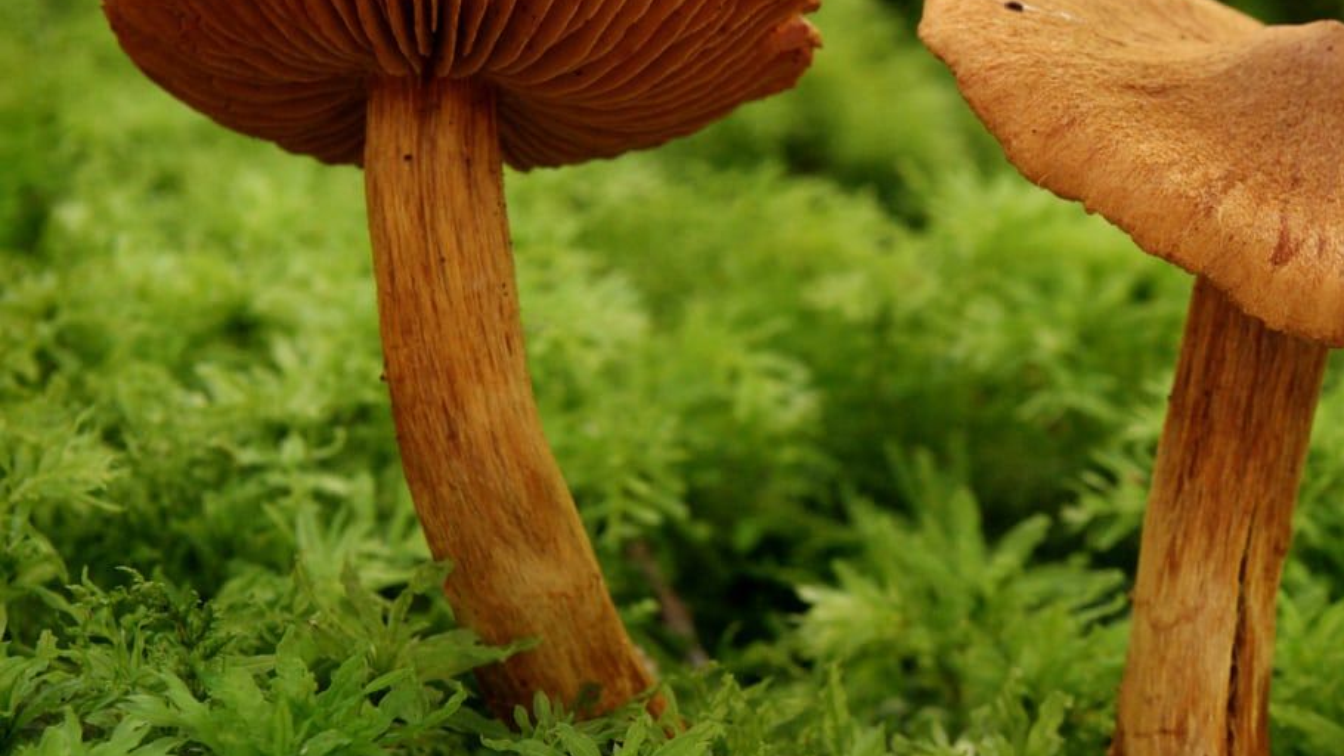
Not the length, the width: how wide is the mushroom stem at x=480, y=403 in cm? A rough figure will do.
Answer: My estimate is 1 cm.
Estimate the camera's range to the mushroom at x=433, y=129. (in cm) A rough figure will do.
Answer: It's roughly 17 cm from the lens.
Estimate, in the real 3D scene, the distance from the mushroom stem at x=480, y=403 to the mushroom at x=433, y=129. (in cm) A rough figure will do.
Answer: 2 cm or so.
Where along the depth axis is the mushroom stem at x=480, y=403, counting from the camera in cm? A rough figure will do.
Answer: Somewhere near 18 cm.
